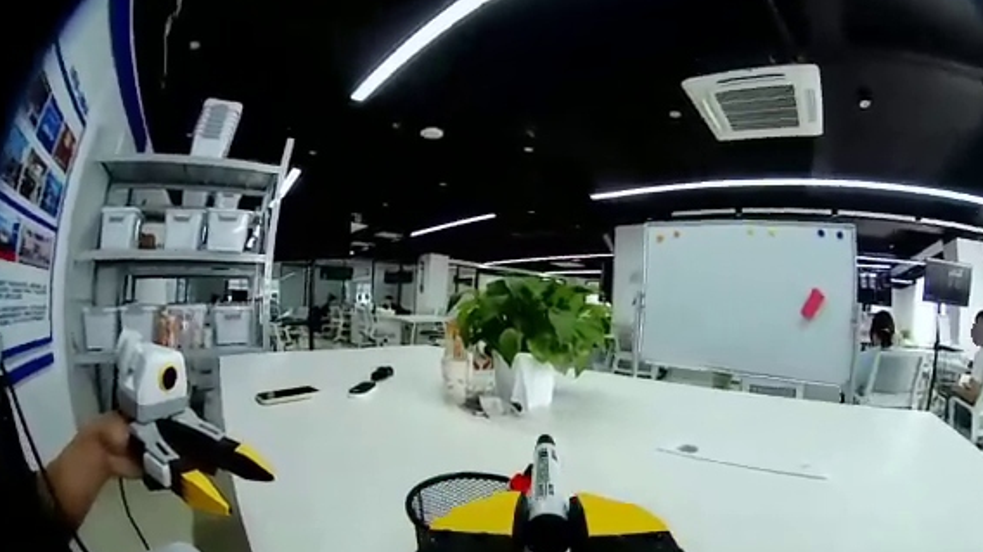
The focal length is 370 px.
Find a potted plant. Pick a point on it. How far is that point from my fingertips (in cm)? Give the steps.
Where the fingertips would meet: pixel (564, 479), depth: about 12.8 cm
Potted plant: pixel (539, 327), depth: about 75.5 cm
Forward = object depth - fingertip depth = 75.5 - 12.8 = 62.7 cm
Right of the fingertips: about 0.0 cm
Down from the fingertips: about -6.1 cm
Straight-line distance = sqrt(forward^2 + right^2 + down^2) = sqrt(62.7^2 + 0.0^2 + (-6.1)^2) = 63.0 cm
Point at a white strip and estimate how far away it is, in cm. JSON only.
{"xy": [478, 218], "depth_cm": 549.7}
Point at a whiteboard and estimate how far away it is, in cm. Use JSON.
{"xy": [727, 288], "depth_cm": 125.5}
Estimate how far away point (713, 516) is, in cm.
34.6
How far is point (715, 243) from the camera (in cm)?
127.9
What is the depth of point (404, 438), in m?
0.58
